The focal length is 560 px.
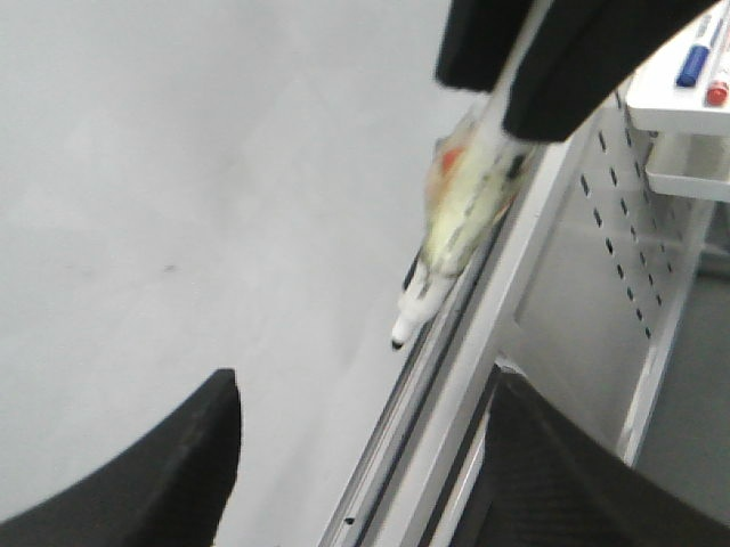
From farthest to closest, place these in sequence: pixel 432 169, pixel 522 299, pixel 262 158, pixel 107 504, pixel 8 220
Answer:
pixel 522 299
pixel 262 158
pixel 432 169
pixel 8 220
pixel 107 504

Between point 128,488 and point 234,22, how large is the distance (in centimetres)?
14.1

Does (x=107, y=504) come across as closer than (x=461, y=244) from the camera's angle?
Yes

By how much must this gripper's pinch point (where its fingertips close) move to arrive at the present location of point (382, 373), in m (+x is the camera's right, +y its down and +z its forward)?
(0.008, 0.022, 0.136)

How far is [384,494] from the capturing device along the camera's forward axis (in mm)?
271

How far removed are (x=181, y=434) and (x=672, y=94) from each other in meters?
0.468

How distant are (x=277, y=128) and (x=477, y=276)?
0.158m

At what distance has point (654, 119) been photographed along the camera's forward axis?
0.436 m

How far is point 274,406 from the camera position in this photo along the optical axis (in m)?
0.207

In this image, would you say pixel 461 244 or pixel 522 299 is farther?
pixel 522 299

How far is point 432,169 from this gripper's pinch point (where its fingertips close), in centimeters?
7.3

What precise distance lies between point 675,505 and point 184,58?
0.506ft

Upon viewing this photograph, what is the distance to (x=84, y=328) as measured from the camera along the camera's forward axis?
0.501ft

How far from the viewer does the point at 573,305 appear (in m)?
0.423

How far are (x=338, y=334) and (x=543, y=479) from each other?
0.144m

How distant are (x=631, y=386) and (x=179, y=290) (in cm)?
53.2

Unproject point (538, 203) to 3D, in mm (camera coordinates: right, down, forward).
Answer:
(104, -28, 339)

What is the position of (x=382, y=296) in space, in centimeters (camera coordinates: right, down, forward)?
(0.7, 2.0, 24.3)

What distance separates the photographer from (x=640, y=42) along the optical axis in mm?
113

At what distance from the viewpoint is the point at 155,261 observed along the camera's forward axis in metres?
0.164

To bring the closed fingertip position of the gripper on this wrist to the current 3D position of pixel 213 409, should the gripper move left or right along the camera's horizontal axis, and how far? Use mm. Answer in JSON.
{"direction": "left", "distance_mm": 25}

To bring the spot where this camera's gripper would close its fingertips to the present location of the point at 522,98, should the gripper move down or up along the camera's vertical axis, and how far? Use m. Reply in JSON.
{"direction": "up", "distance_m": 0.064}

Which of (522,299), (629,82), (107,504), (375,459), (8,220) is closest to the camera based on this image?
(107,504)

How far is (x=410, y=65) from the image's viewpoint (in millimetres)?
233

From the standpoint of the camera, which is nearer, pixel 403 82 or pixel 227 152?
pixel 227 152

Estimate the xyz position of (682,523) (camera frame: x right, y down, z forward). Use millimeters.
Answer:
(38, 32, 67)

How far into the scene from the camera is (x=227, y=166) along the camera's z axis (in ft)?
0.580
